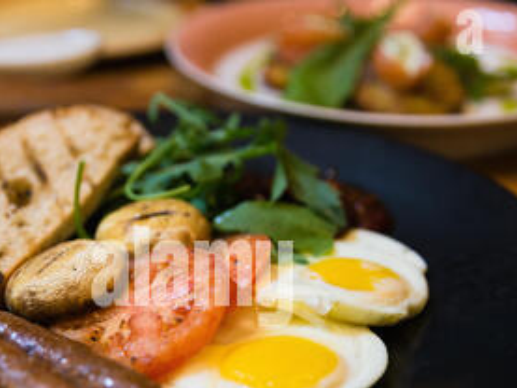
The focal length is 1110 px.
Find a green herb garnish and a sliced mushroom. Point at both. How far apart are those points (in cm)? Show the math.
Green herb garnish: at (221, 170), depth ≈ 47.6 cm
Sliced mushroom: at (66, 278), depth ≈ 40.7 cm
Difference in the image plane ≈ 7.6 cm
Depth difference = 47.6 - 40.7 = 6.9 cm
Distance = sqrt(difference in the image plane^2 + depth difference^2) = sqrt(7.6^2 + 6.9^2) = 10.3 cm
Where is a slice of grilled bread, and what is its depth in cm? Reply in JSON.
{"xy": [15, 194], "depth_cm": 47.3}
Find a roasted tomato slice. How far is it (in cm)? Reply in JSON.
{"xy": [157, 316], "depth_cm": 39.7}
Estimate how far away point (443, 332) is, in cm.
41.0
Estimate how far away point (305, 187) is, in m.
0.470
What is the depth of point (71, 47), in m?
0.631
